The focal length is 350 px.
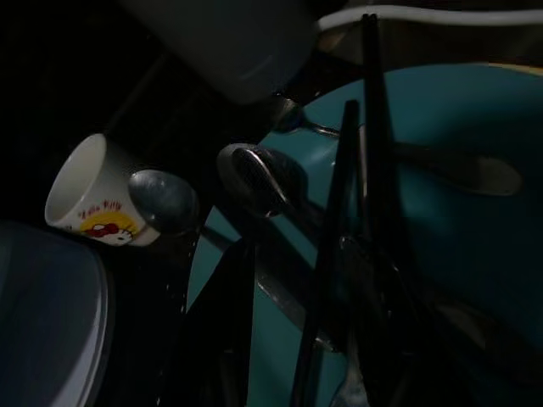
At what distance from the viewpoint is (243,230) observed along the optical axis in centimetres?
21.1

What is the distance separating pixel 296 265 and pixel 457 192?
87 mm

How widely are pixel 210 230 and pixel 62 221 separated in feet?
0.436

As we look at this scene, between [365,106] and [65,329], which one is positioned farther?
[65,329]

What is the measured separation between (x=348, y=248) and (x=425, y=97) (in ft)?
0.383

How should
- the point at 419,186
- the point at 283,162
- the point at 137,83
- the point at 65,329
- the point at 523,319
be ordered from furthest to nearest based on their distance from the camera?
the point at 137,83 → the point at 65,329 → the point at 283,162 → the point at 419,186 → the point at 523,319

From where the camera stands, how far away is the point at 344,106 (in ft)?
0.664

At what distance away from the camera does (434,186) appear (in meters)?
0.166

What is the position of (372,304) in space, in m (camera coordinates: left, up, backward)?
(-0.023, -0.024, -0.079)

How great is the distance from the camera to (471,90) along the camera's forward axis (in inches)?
6.38

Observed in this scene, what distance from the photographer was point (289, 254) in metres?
0.191

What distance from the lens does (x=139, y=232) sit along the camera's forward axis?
306 millimetres

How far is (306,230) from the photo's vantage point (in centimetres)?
19.2

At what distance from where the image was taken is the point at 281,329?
0.596ft

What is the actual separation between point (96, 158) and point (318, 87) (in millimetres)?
190

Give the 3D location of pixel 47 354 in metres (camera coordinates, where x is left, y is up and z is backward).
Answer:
(0.178, -0.123, -0.273)

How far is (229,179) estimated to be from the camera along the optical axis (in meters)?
0.229

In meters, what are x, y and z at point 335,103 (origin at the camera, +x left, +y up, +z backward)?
(-0.038, 0.059, -0.210)

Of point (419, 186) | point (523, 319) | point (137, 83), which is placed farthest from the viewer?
point (137, 83)

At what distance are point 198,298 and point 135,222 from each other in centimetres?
23.8

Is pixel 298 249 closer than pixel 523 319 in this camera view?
No

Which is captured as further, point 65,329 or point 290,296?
point 65,329

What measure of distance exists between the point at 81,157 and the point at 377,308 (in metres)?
0.302
